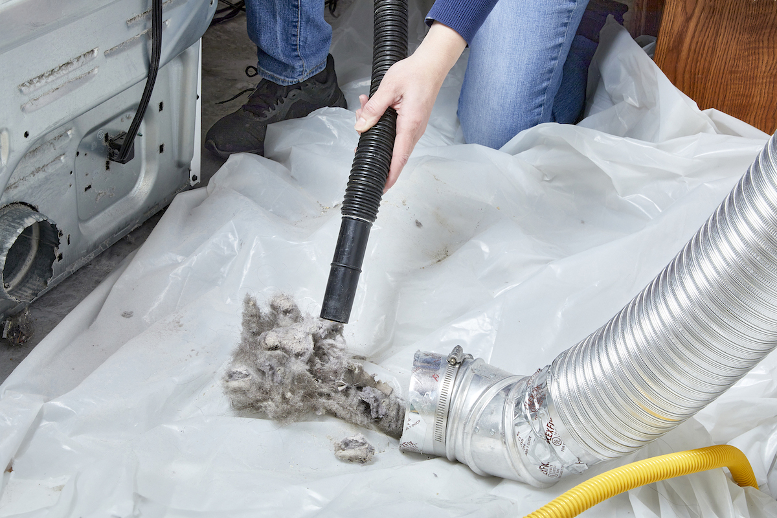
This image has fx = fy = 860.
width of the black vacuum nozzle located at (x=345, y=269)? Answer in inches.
~1.2 inches
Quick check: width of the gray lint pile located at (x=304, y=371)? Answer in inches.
~4.4 inches
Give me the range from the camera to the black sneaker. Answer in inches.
~50.9 inches
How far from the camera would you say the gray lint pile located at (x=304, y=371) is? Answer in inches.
~33.9 inches
